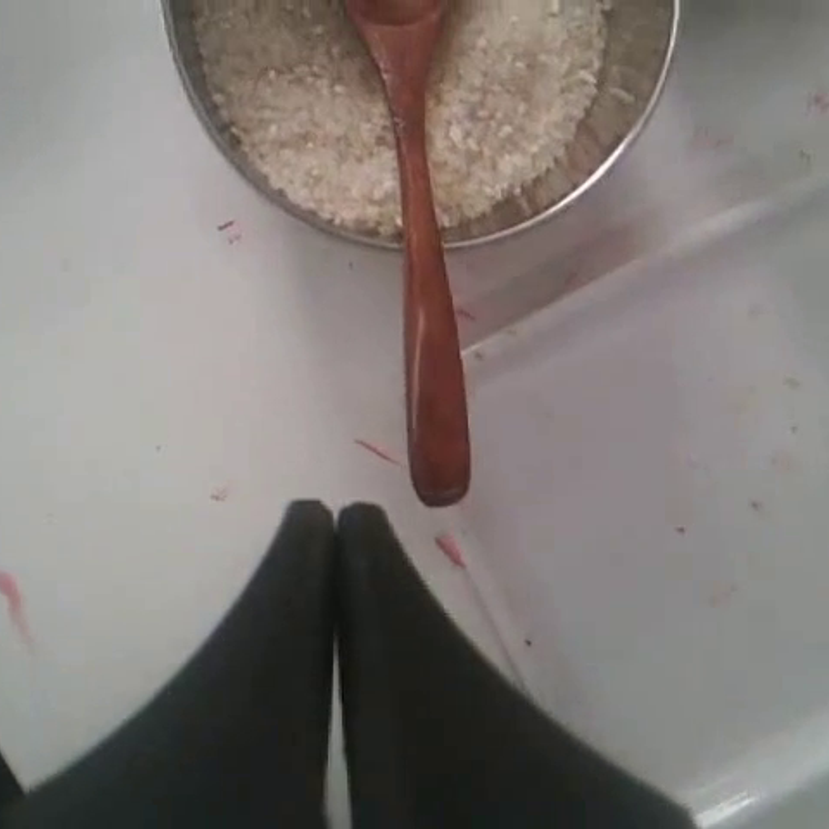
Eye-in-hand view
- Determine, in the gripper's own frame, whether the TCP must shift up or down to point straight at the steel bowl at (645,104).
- up
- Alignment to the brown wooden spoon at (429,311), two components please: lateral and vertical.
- right 26 millimeters / up 14 millimeters
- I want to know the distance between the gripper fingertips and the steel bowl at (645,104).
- 174 millimeters
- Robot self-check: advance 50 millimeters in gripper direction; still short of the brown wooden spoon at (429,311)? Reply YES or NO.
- YES
